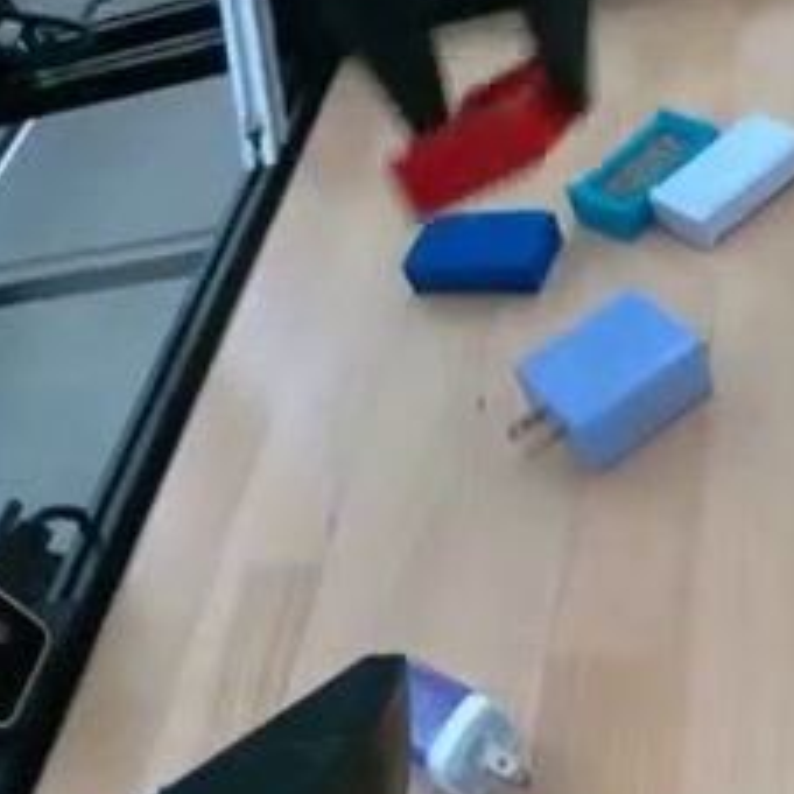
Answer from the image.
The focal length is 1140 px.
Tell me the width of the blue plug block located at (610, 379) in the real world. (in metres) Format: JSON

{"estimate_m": 0.057}

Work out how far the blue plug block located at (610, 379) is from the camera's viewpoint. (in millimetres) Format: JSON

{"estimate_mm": 394}

